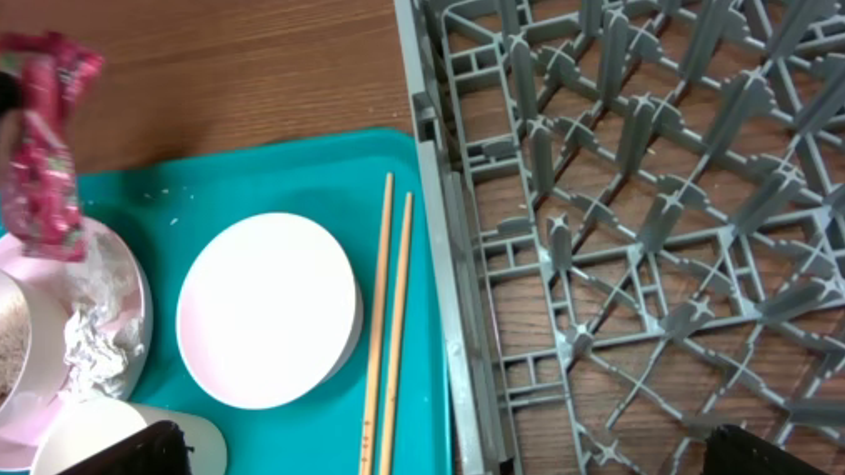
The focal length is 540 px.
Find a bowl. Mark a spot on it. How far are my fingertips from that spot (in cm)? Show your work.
Where the fingertips would meet: at (442, 453), depth: about 9.5 cm
Bowl: at (269, 324), depth: about 36.7 cm
Forward = object depth - fingertip depth = 36.7 - 9.5 = 27.2 cm
Right of the fingertips: about -11.8 cm
Down from the fingertips: about 1.3 cm
Distance = sqrt(forward^2 + right^2 + down^2) = sqrt(27.2^2 + (-11.8)^2 + 1.3^2) = 29.7 cm
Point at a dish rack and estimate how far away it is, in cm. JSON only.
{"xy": [579, 65], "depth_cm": 37.6}
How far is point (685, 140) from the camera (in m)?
0.34
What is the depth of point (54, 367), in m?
0.37
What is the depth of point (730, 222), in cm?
31.2
